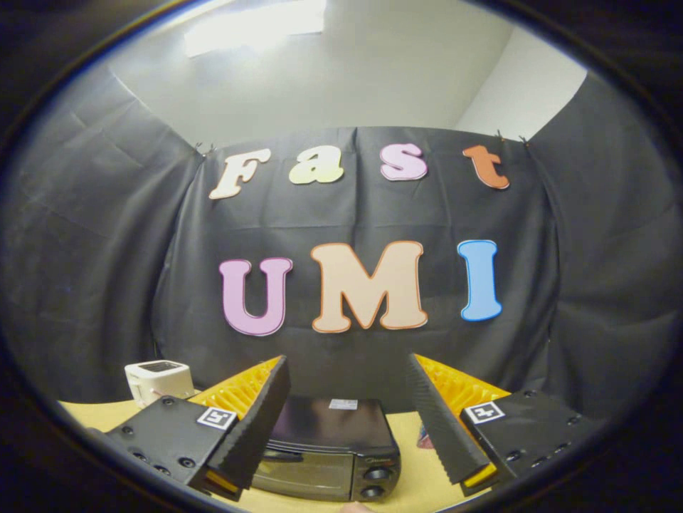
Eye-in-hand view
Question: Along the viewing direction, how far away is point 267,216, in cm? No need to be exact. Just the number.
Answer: 83

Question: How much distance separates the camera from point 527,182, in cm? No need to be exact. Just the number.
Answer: 75

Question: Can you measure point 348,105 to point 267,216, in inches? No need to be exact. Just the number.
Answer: 64

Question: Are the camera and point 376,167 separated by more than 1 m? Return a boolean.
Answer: false

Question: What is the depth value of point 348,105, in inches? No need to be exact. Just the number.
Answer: 65

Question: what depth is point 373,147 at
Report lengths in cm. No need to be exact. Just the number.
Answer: 91

